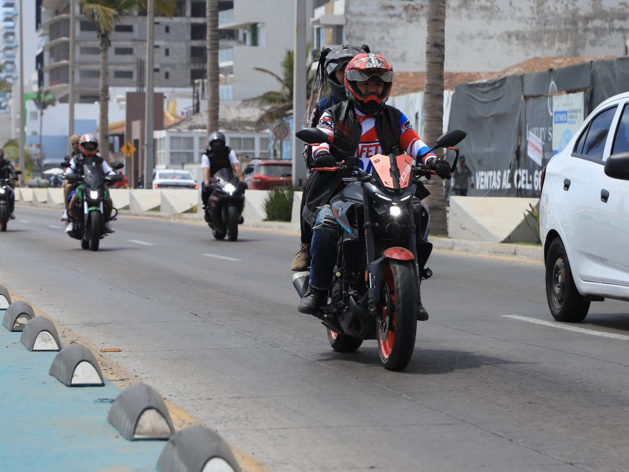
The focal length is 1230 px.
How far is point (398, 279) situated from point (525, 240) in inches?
534

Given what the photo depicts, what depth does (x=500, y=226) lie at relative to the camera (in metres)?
20.8

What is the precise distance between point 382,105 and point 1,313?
3966mm

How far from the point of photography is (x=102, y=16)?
5358cm

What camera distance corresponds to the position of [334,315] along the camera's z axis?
316 inches

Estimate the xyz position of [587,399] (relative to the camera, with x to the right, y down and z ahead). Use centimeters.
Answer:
(148, 88, 675)

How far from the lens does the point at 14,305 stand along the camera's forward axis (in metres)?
9.34

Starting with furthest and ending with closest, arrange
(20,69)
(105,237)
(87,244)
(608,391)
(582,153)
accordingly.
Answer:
(20,69)
(105,237)
(87,244)
(582,153)
(608,391)

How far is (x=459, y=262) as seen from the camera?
59.7ft

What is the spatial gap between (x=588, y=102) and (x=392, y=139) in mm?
18862

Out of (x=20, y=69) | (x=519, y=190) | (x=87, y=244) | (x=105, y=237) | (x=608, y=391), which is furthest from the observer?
(x=20, y=69)

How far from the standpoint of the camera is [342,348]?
856 centimetres

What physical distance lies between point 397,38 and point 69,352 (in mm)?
56625

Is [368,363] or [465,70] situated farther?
[465,70]

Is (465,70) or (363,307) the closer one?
(363,307)

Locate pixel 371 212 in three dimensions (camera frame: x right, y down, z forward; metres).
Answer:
(0.35, -0.14, 7.56)

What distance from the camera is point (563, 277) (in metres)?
10.5

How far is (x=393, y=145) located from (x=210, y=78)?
1229 inches

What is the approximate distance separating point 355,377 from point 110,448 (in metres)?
2.56

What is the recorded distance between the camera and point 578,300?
10.3 metres

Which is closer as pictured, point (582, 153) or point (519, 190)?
point (582, 153)

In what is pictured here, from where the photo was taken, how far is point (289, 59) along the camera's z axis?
2513 inches

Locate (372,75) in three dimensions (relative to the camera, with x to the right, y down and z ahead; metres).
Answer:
(0.37, -1.04, 7.97)
